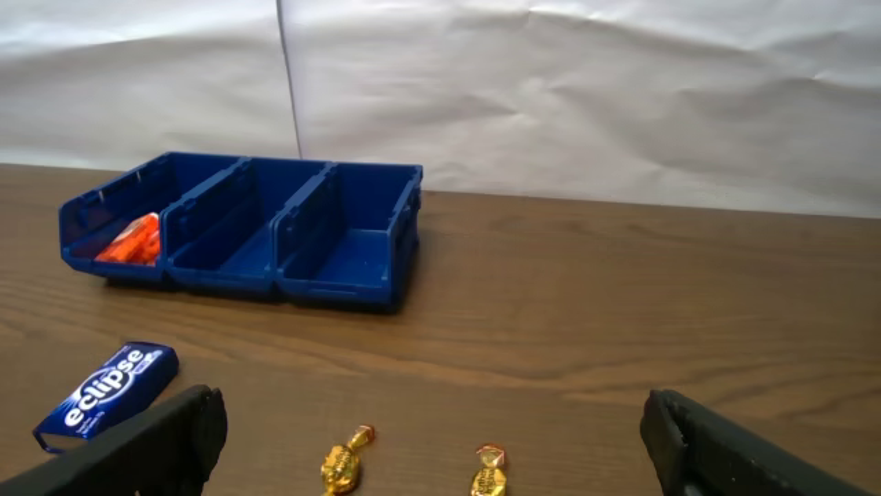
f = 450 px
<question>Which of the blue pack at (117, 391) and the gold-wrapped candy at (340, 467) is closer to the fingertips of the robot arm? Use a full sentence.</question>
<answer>Out of the blue pack at (117, 391) and the gold-wrapped candy at (340, 467), the TCP is closer to the gold-wrapped candy.</answer>
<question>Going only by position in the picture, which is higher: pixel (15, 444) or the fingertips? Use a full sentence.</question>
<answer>In the picture, the fingertips appear higher than pixel (15, 444).</answer>
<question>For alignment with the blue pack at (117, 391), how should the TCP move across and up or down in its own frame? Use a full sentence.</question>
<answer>To line the gripper up with the blue pack at (117, 391) in its own frame, it should move 20.7 cm left and 13.9 cm down.</answer>
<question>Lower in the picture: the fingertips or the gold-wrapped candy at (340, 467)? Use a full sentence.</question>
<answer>In the picture, the gold-wrapped candy at (340, 467) appears lower than the fingertips.</answer>
